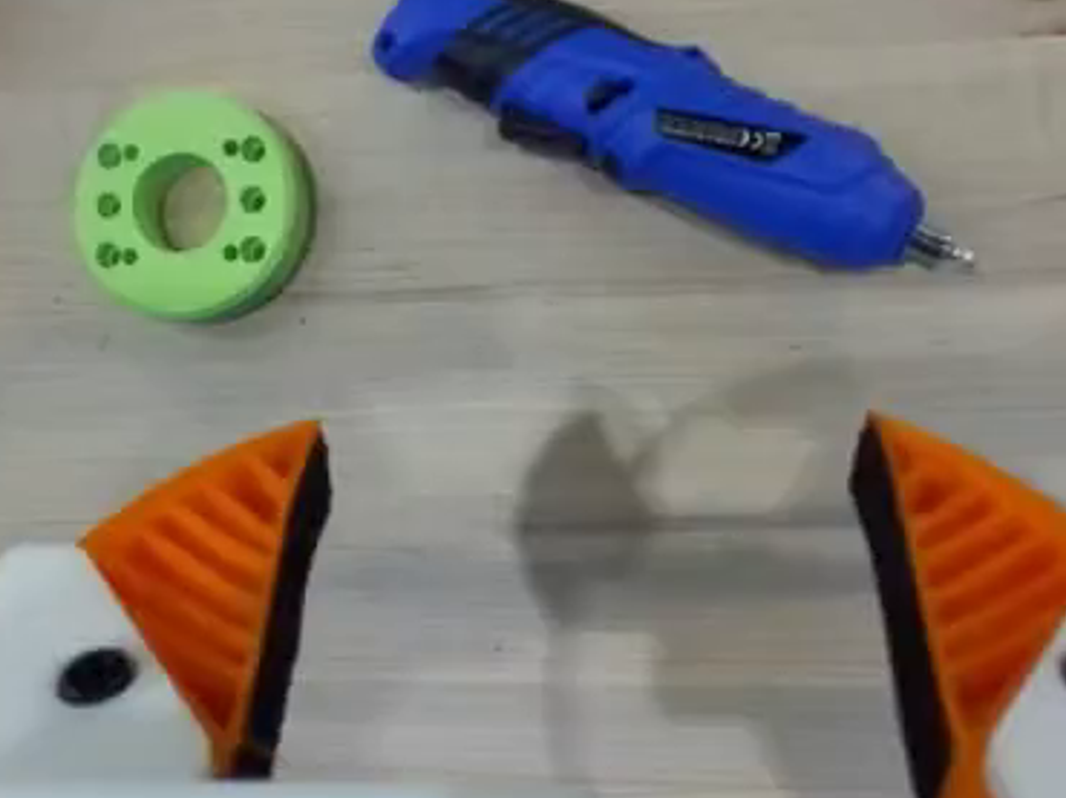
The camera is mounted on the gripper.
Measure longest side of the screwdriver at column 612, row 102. About 22 centimeters.
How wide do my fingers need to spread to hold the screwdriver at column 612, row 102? About 5 centimeters.
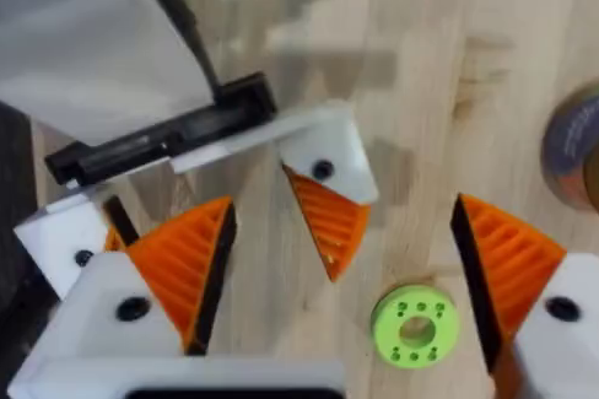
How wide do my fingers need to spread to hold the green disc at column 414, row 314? About 9 centimeters.
